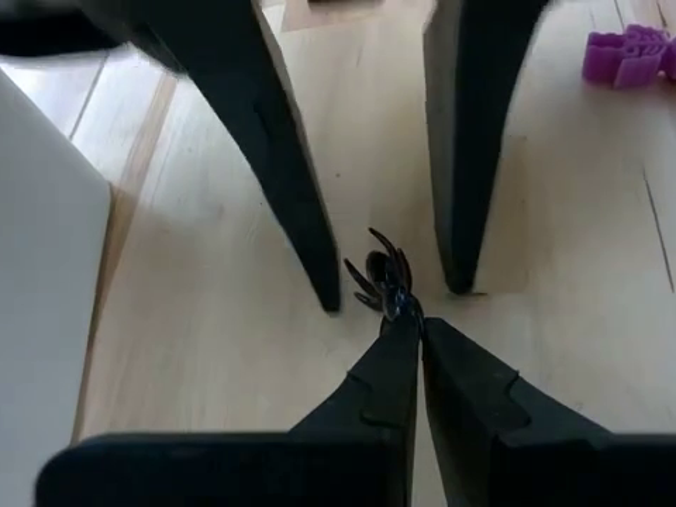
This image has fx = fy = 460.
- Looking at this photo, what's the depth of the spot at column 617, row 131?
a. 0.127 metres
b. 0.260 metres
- a.
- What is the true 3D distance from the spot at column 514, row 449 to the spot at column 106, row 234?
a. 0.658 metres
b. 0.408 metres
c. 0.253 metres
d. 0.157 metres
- d.
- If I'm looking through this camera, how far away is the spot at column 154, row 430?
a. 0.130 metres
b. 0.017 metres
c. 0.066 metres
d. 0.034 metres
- a.
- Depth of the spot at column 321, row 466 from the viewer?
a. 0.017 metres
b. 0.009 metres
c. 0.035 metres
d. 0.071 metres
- c.
